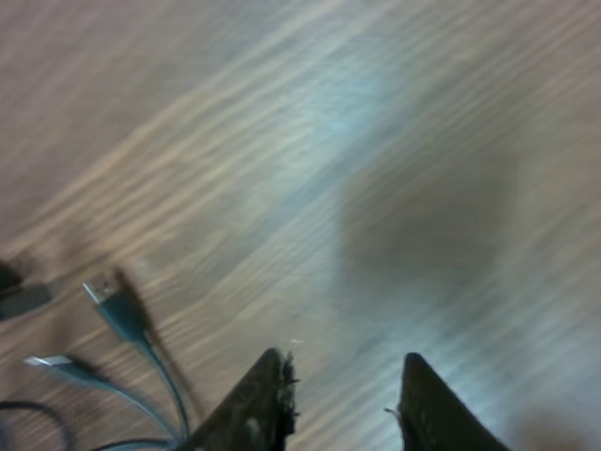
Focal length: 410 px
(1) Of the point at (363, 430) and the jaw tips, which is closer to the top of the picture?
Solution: the jaw tips
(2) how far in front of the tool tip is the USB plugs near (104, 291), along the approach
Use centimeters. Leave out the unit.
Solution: 12.1
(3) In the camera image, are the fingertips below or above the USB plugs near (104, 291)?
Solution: below
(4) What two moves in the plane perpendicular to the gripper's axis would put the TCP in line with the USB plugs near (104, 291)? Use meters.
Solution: 0.142 left, 0.059 down
